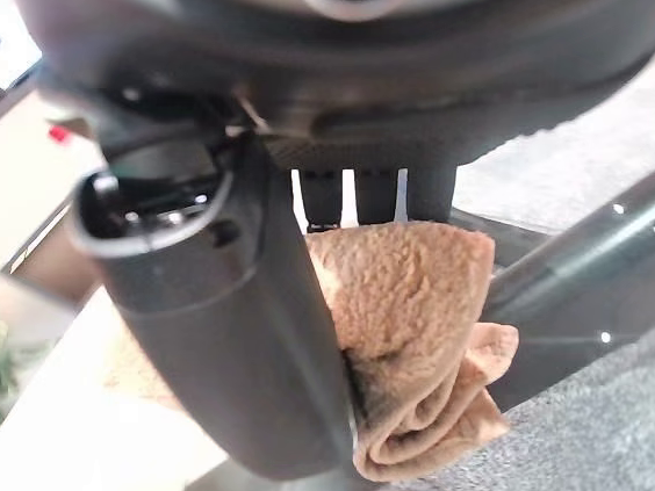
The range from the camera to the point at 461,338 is 7.5cm.
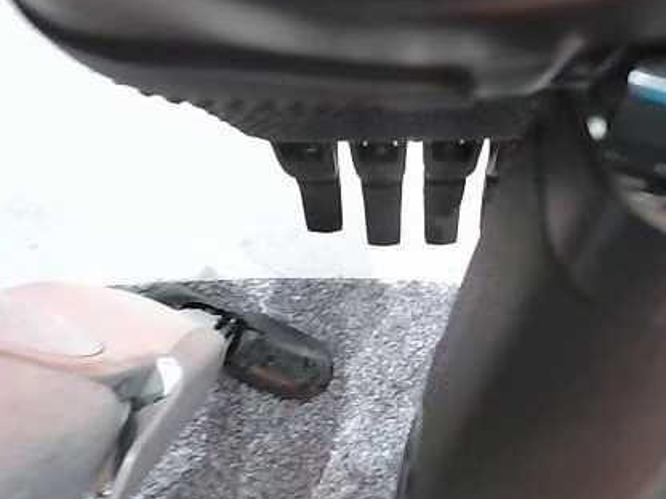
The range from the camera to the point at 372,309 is 52.4cm.
